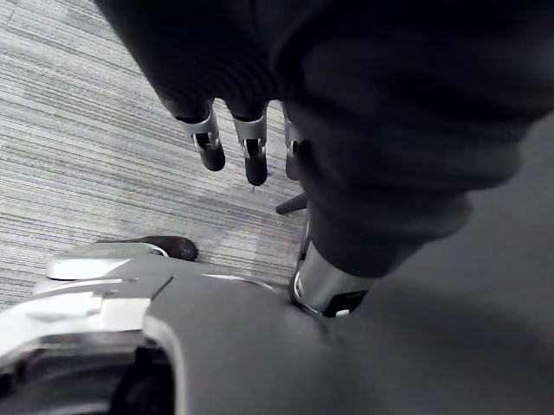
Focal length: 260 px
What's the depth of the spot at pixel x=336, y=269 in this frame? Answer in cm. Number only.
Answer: 8.1
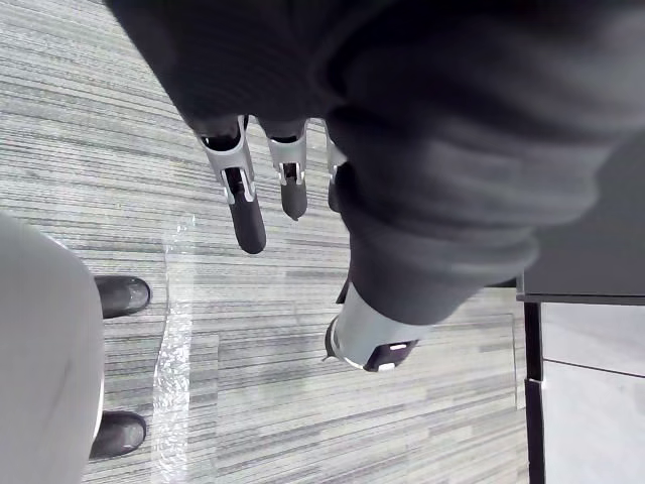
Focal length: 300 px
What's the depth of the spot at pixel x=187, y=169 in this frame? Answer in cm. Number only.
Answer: 56.0
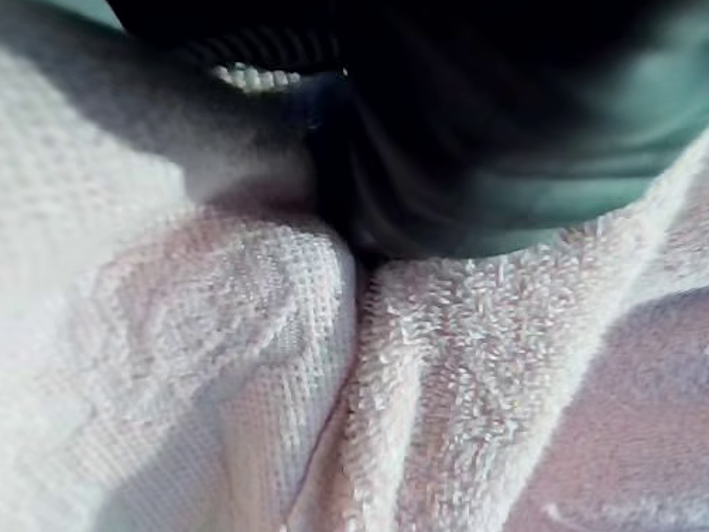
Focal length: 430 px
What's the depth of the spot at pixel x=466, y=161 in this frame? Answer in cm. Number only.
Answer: 7.3
